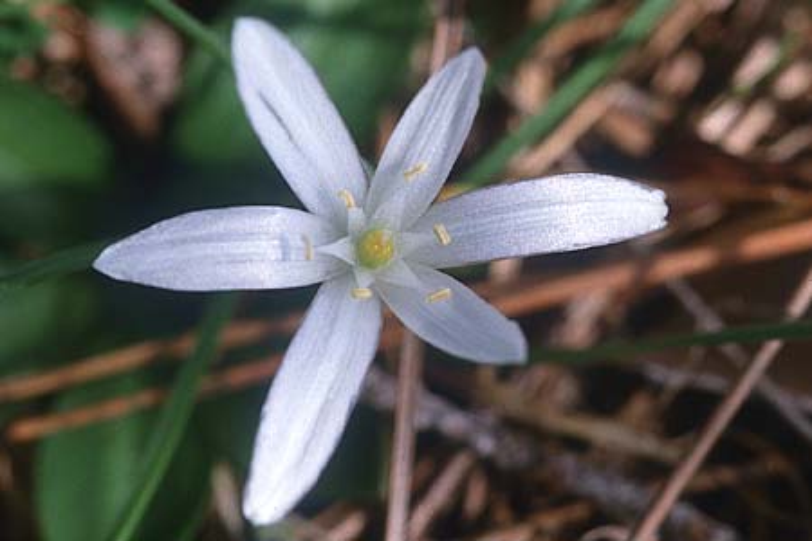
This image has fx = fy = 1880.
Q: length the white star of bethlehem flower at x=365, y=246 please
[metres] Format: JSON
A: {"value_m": 0.034}
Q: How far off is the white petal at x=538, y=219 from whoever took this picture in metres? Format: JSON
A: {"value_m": 0.114}
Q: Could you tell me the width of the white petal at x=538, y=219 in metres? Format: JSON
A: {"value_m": 0.004}
